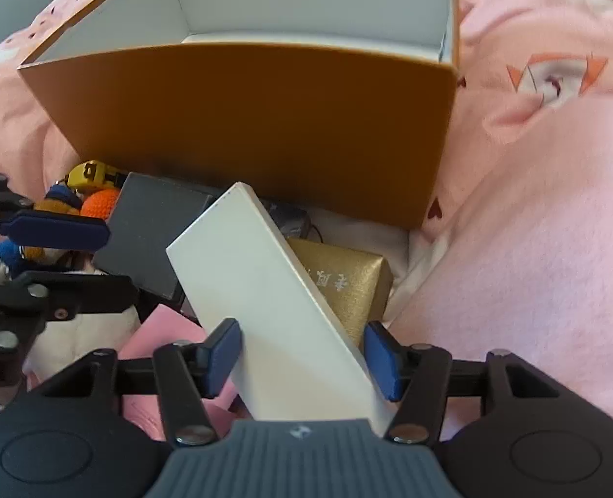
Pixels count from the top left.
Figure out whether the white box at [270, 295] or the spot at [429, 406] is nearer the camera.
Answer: the spot at [429, 406]
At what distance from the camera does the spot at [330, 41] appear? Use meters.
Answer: ~0.325 meters
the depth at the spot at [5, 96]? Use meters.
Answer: ~0.255 meters
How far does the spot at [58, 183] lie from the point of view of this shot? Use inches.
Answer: ~9.6 inches
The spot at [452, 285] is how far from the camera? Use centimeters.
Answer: ~15.6 centimeters
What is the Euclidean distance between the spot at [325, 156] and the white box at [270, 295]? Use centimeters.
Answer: ~8.3 centimeters
